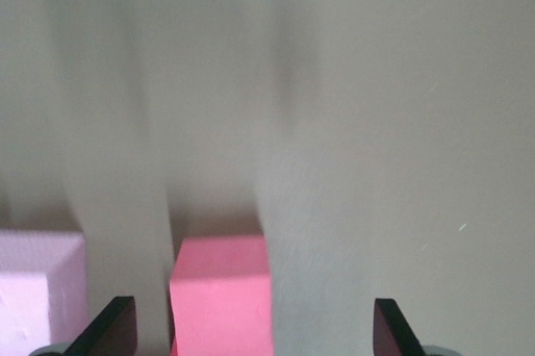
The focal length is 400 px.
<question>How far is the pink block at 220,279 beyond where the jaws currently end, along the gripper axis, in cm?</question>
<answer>6.1 centimetres ahead.</answer>
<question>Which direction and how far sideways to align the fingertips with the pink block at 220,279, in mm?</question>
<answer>My estimate is 23 millimetres to the left.</answer>
